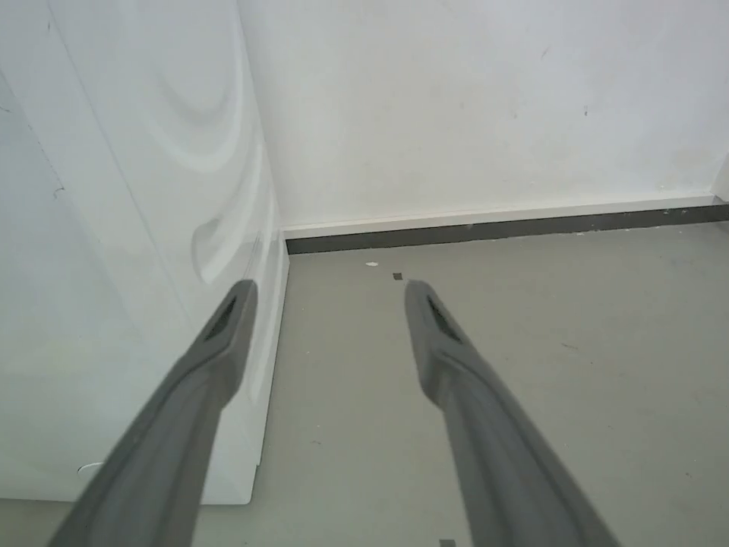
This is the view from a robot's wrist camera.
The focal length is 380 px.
Question: How far do you reckon the point at [699, 25] is from the point at [215, 227]?
(1) 124 centimeters
(2) 52 centimeters
(3) 80 centimeters
(4) 191 centimeters
Answer: (3)

Question: How far do you reckon the point at [100, 340] is from the point at [250, 143]?
(1) 56 centimeters
(2) 39 centimeters
Answer: (2)

Question: How far do you reckon the point at [707, 490] is from the point at [4, 197]?
(1) 34 centimeters
(2) 69 centimeters
Answer: (2)

Question: Where along the depth axis is the point at [250, 143], counting from the camera?
(1) 25 centimeters
(2) 112 centimeters
(3) 53 centimeters
Answer: (3)

Question: From where this photo was taken, how far away is the point at [326, 92]?
(1) 43 centimeters
(2) 62 centimeters
Answer: (2)

